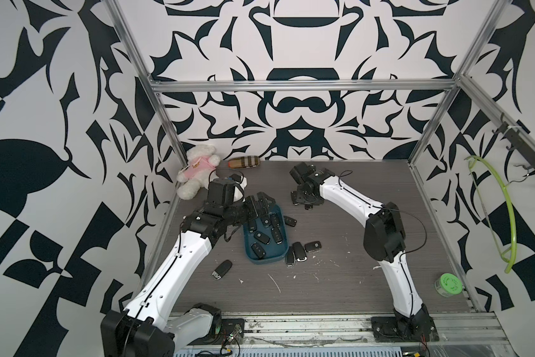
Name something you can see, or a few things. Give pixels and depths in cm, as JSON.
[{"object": "black car key right side", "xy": [276, 231], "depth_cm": 96.0}, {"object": "black car key", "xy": [224, 268], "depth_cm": 87.0}, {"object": "black flip key silver end", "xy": [290, 259], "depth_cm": 89.5}, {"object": "black car key", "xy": [301, 255], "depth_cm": 90.2}, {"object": "black car key in box", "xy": [275, 223], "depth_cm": 98.0}, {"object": "black car key", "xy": [315, 246], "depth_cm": 92.4}]
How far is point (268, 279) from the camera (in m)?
0.863
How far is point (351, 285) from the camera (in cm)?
85.1
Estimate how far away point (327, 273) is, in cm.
88.0
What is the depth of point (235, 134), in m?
1.136
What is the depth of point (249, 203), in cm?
67.8
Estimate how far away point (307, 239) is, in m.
0.956
